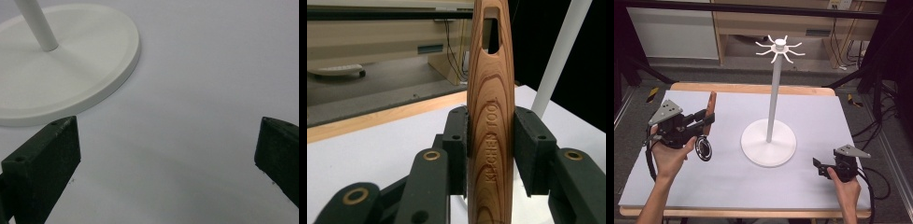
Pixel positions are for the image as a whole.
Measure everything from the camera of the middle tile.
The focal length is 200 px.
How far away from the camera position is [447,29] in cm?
155.1

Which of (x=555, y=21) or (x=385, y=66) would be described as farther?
(x=385, y=66)

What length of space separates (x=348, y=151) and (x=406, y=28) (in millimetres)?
1197

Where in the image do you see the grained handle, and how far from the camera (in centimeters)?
(490, 107), 9.3 centimeters

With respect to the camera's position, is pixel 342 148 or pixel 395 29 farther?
pixel 395 29

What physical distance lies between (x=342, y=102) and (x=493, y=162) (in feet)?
5.532

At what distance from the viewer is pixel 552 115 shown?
56.5 cm

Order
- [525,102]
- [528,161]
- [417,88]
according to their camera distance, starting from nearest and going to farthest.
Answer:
[528,161], [525,102], [417,88]

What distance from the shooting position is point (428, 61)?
222.7 centimetres

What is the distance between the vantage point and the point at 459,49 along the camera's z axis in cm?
171.1

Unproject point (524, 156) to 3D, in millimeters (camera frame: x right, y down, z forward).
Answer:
(29, 19, 84)

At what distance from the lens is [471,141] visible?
96 millimetres

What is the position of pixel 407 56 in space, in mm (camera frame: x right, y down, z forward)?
(-359, -410, 1518)

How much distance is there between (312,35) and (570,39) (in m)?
1.378

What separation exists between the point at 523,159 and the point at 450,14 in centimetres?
120.7

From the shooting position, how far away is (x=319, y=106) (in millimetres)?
1488

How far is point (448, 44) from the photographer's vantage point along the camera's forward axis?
1.627m

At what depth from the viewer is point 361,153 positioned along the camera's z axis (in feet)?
1.310
